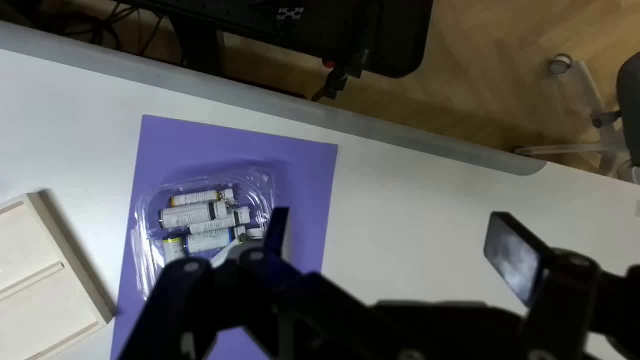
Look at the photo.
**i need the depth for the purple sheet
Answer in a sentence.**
The purple sheet has a depth from the camera of 51.7 cm.

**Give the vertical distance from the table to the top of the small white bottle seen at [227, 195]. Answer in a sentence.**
The top of the small white bottle seen at [227, 195] is 2.5 cm above the table.

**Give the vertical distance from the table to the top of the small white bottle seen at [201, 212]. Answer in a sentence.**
Measured up from the table, the highest point of the small white bottle seen at [201, 212] is at 3.9 cm.

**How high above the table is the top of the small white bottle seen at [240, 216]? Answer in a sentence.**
The top of the small white bottle seen at [240, 216] is 3.9 cm above the table.

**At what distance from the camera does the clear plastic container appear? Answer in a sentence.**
By my estimate, the clear plastic container is 46.7 cm from the camera.

